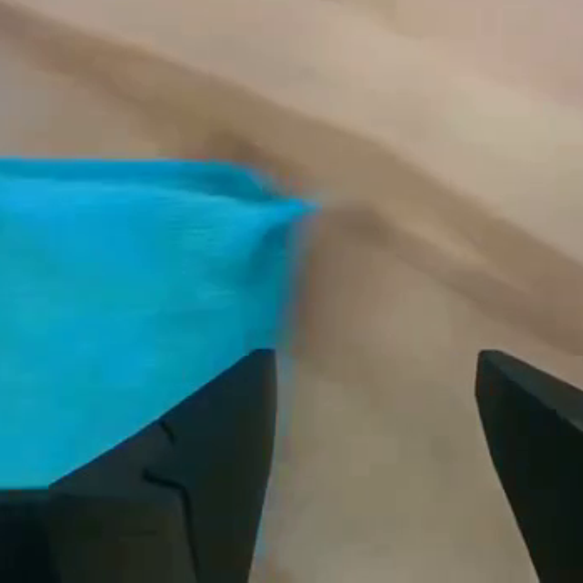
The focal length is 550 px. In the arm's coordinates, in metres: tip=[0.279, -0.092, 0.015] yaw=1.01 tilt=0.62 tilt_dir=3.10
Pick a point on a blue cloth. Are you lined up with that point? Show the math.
Blue cloth: pixel (102, 266)
Spot straight below the gripper: (417, 372)
Error right in the picture: about -0.091 m
Error up in the picture: about 0.030 m
Picture right, in the arm's axes = (cos(yaw), sin(yaw)) = (cos(1.01), sin(1.01)) = (0.532, 0.847)
Picture up, in the arm's axes = (-sin(yaw), cos(yaw)) = (-0.847, 0.532)
Move = error right * picture right + error up * picture up = -0.091 * (0.532, 0.847) + 0.030 * (-0.847, 0.532) = (-0.074, -0.061) m
New position = tip + move = (0.279, -0.092) + (-0.074, -0.061) = (0.205, -0.153) m
Distance to move = sqrt((-0.074)^2 + (-0.061)^2) = 0.096 m
Lined up (within 0.02 m)? 0.096 >= 0.02, so no
